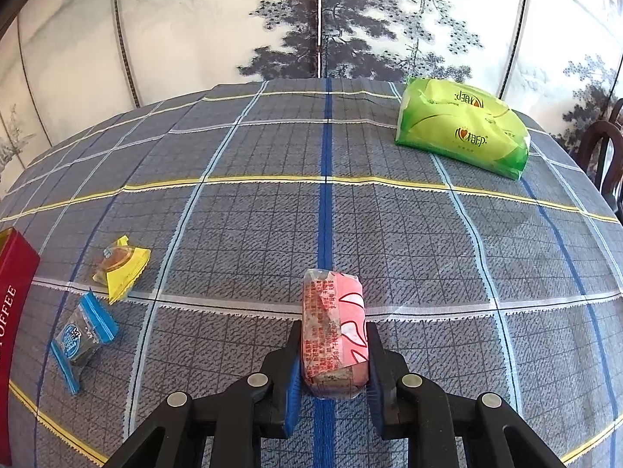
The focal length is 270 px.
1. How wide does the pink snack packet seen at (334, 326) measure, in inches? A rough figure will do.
about 1 in
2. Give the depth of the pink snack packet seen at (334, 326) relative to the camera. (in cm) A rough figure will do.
about 10 cm
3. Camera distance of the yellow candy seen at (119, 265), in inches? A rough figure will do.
about 5 in
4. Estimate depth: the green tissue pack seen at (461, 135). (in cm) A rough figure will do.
about 20 cm
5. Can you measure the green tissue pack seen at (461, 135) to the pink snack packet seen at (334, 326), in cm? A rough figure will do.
about 21 cm
